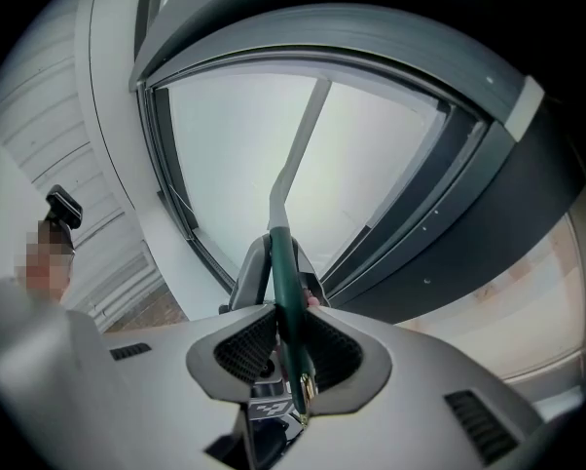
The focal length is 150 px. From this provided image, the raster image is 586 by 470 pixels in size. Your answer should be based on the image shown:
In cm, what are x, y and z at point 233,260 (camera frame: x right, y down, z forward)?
(-32.2, 13.9, 75.4)

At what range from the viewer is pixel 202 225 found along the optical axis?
2.591 feet

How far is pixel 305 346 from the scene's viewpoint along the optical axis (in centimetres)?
9.2

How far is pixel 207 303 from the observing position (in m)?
0.67

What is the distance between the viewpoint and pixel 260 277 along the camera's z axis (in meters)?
0.13

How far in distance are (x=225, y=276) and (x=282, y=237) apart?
2.390ft

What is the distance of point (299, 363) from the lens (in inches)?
3.35

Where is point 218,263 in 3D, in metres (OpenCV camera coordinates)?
(-0.411, 0.158, 0.755)

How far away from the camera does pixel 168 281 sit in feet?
2.24

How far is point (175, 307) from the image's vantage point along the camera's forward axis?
55.95 inches

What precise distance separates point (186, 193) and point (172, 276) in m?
0.48

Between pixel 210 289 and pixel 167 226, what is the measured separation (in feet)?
2.04

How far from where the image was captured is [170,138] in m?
0.44

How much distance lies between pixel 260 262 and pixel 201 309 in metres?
0.77

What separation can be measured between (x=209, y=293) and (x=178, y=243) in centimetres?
43.5

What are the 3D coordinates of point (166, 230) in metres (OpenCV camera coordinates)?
(-0.914, -0.033, 0.880)

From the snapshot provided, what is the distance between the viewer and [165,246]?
0.81 m
